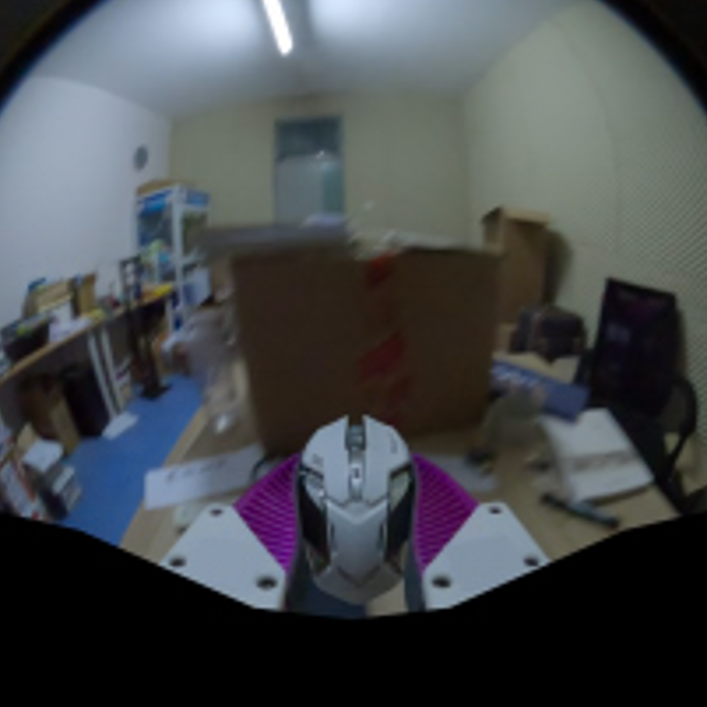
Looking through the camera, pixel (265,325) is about 0.40 meters away.
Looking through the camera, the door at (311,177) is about 3.27 meters away.
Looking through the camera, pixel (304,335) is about 0.42 meters away.
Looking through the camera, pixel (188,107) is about 2.60 meters away.
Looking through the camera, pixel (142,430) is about 1.63 meters away.
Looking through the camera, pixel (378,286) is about 0.41 meters away.
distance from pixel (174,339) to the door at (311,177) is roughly 2.44 meters
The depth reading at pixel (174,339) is 2.50 meters.
